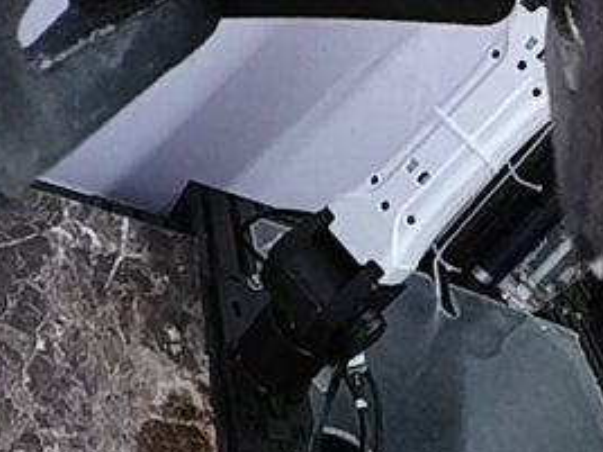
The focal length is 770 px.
Question: I'm trying to figure out if the spot at pixel [577, 376] or the spot at pixel [451, 147] is closer to the camera. Which?
(A) the spot at pixel [577, 376] (B) the spot at pixel [451, 147]
Answer: B

Question: I'm trying to figure out if the spot at pixel [136, 3] or the spot at pixel [338, 311] is closer to the camera. Which?
(A) the spot at pixel [338, 311] (B) the spot at pixel [136, 3]
Answer: B

Question: I'm trying to figure out if the spot at pixel [93, 288] or the spot at pixel [403, 156] is closer to the camera. Which?
(A) the spot at pixel [403, 156] (B) the spot at pixel [93, 288]
Answer: A

Question: camera to the spot at pixel [505, 450] distance pls
(A) 0.28 meters (B) 0.69 meters (C) 0.44 meters
Answer: B

Question: How distant is the spot at pixel [451, 147] from the spot at pixel [577, 376]?
(A) 0.80 meters (B) 0.35 meters (C) 0.53 meters
Answer: C

Question: Roughly how far is the spot at pixel [338, 311] from the spot at pixel [505, 450] in the actual scene?
(A) 0.15 meters (B) 0.31 meters
Answer: B

